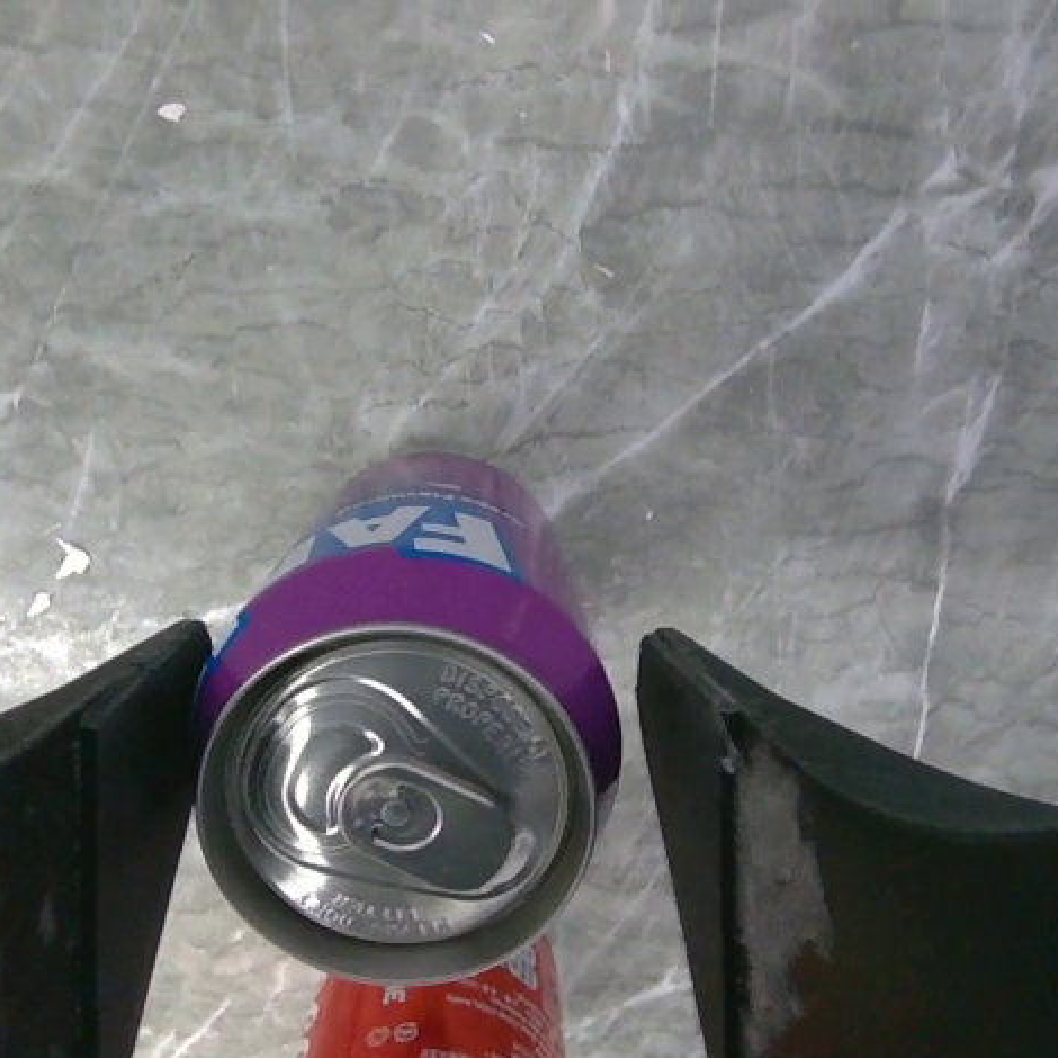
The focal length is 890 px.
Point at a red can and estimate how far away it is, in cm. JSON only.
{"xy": [491, 1025], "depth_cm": 19.2}
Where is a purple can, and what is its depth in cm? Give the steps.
Location: (410, 714)
Endpoints: (256, 597), (584, 868)
Span in pixels = sqrt((584 - 256)^2 + (868 - 597)^2) = 425 px
Actual span ≈ 5.9 cm
Distance = focal length * actual span / span in pixels = 890 * 5.9 / 425 = 12.4 cm
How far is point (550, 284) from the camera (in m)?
0.21
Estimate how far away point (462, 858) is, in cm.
12.0
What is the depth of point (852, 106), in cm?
20.0
